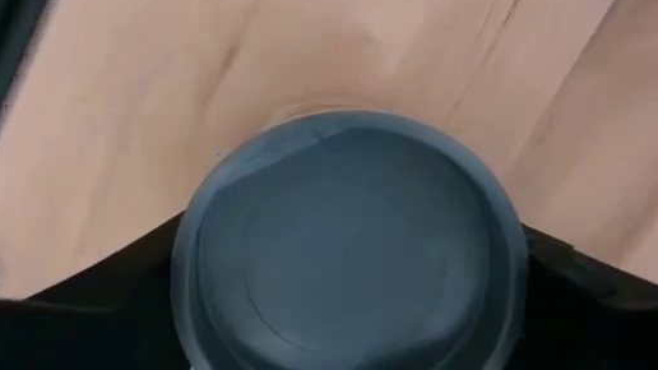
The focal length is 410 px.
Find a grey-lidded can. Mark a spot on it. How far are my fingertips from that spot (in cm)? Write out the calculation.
Where the fingertips would meet: pixel (337, 213), depth ≈ 10.9 cm
Grey-lidded can: pixel (347, 240), depth ≈ 7.7 cm
Ahead = object depth - fingertip depth = 7.7 - 10.9 = -3.2 cm
Right of the fingertips ≈ -0.1 cm
Down from the fingertips ≈ 0.0 cm
Total distance = √(ahead² + right² + down²) = √((-3.2)² + (-0.1)² + 0.0²) = 3.2 cm
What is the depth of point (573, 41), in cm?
11.6
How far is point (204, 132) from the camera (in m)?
0.119
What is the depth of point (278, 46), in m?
0.116
